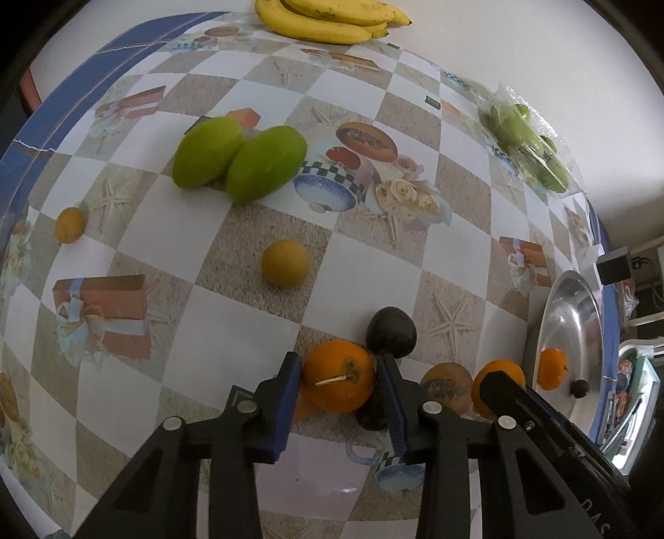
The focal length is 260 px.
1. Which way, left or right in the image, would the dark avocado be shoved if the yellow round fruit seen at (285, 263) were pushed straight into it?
right
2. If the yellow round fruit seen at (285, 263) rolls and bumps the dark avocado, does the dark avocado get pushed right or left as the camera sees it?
right
